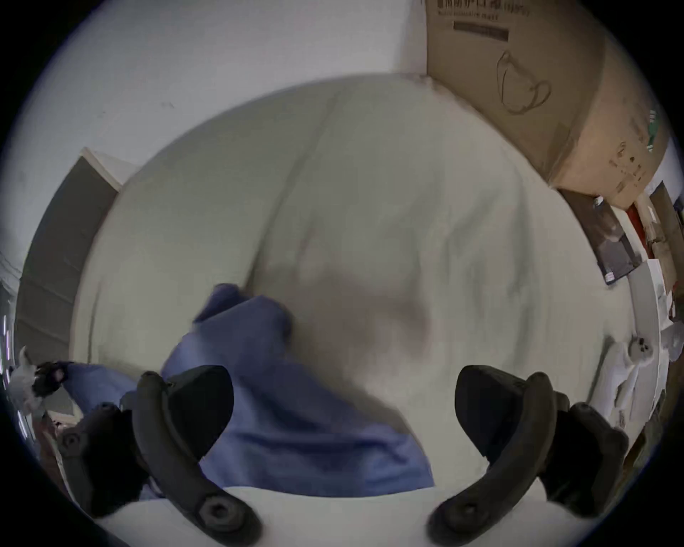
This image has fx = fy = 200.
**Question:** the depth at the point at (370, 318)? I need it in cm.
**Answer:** 14.2 cm

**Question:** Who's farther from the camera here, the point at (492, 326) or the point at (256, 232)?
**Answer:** the point at (256, 232)

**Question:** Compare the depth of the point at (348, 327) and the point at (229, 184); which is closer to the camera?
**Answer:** the point at (348, 327)

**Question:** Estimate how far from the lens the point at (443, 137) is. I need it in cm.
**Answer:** 22.6 cm

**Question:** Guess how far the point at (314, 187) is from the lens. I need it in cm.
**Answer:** 20.7 cm

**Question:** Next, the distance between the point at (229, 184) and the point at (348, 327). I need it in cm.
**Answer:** 25.3 cm

